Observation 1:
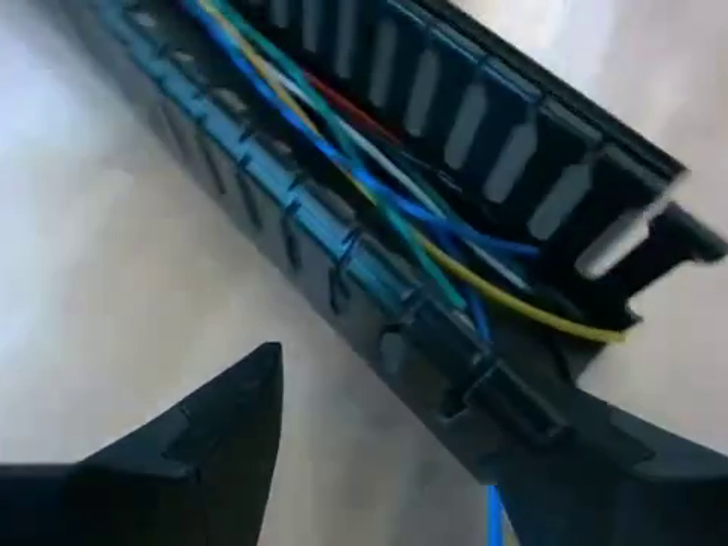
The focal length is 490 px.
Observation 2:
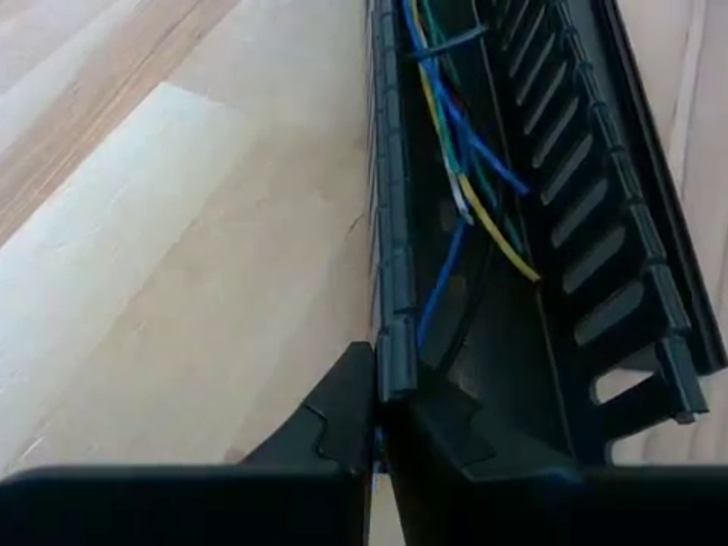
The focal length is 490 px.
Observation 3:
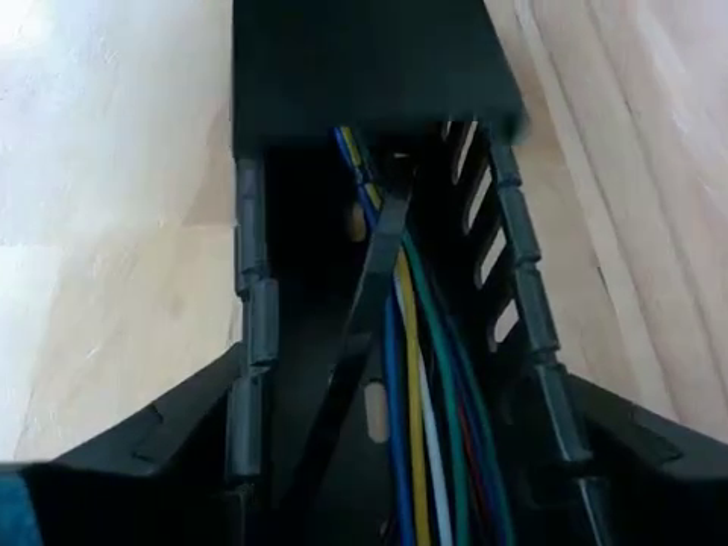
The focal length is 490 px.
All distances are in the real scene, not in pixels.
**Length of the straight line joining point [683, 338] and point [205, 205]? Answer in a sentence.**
The 3D distance between point [683, 338] and point [205, 205] comes to 5.1 inches.

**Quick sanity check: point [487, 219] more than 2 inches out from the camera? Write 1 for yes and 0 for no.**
1

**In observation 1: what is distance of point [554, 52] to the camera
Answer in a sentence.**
The distance from the camera to point [554, 52] is 7.3 inches.

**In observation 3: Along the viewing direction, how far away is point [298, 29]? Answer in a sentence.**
Along the camera's viewing axis, point [298, 29] is 4.0 inches out.

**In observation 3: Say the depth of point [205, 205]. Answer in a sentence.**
Point [205, 205] sits 5.6 inches from the camera.

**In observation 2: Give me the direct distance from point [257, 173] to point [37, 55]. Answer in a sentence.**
The 3D distance between point [257, 173] and point [37, 55] comes to 4.5 inches.

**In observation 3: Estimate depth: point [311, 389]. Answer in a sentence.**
The depth of point [311, 389] is 4.3 inches.

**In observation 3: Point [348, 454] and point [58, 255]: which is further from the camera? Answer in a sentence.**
In terms of distance to the camera, between point [348, 454] and point [58, 255] the larger belongs to point [58, 255].

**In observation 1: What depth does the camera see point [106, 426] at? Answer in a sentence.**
Relative to the camera, point [106, 426] sits at a depth of 4.8 inches.

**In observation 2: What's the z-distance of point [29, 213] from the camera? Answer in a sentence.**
From the look of it, point [29, 213] is 6.3 inches from the camera.

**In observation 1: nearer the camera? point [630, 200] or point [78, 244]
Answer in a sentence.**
Weighing point [630, 200] against point [78, 244] for camera distance, the nearer is point [630, 200].

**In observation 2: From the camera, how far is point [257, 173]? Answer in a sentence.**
In camera coordinates, point [257, 173] has a depth of 7.0 inches.

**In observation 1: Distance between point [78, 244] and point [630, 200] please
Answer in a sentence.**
The segment joining point [78, 244] and point [630, 200] has a length of 5.8 inches.

